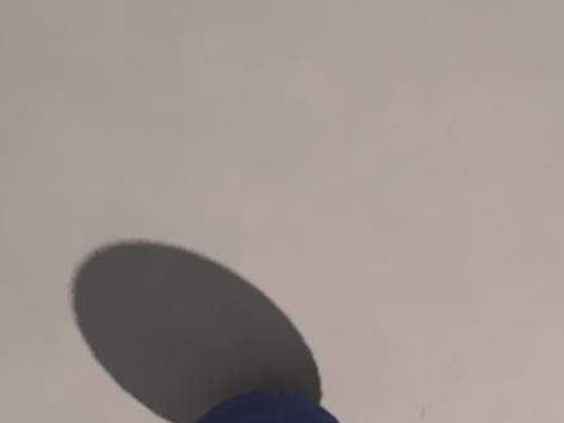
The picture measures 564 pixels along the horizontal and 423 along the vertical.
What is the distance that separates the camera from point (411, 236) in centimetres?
24.1

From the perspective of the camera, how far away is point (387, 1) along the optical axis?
204 millimetres

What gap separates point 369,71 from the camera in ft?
0.70

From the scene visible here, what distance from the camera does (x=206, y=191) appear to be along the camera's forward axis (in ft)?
0.78

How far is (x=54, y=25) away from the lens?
21.4 centimetres

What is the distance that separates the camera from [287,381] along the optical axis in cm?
27.5

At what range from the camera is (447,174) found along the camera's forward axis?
0.752ft

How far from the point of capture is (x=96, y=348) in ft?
0.90
